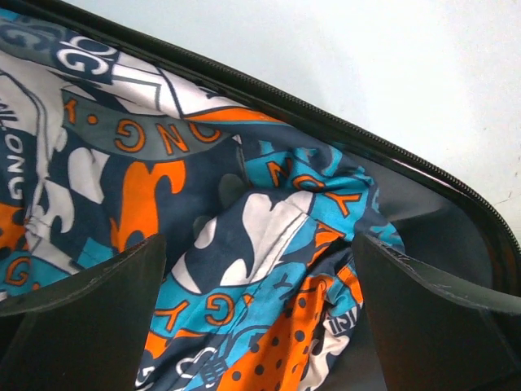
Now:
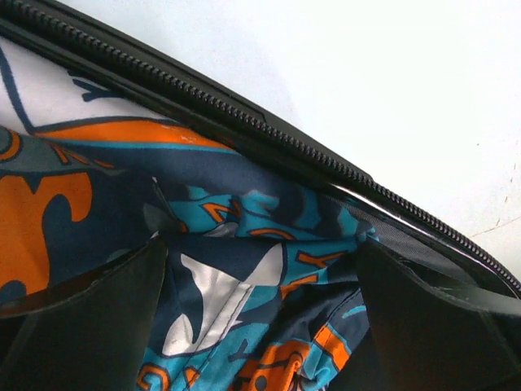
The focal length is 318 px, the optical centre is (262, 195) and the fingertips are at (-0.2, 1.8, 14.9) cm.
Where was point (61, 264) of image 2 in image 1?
[165, 220]
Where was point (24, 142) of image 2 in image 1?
[147, 139]
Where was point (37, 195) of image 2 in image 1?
[151, 175]
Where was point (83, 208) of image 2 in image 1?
[179, 184]
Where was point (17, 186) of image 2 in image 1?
[140, 169]
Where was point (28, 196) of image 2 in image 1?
[147, 176]
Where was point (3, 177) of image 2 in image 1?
[133, 163]
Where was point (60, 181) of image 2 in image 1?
[166, 166]
